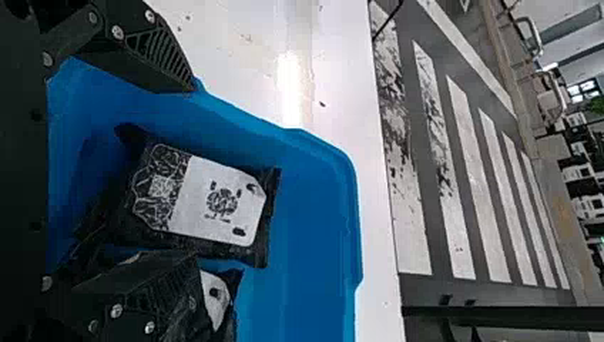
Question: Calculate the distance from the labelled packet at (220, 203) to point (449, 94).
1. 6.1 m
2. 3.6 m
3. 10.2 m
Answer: 2

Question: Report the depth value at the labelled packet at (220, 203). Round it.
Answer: 0.2 m

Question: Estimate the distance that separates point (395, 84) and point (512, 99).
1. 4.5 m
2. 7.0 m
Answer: 1

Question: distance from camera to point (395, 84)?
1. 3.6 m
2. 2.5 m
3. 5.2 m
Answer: 2

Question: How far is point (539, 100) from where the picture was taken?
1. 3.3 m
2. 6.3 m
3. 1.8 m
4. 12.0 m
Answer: 2

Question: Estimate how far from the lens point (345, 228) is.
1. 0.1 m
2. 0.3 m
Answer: 2

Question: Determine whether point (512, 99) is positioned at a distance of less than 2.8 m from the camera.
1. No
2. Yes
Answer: 1

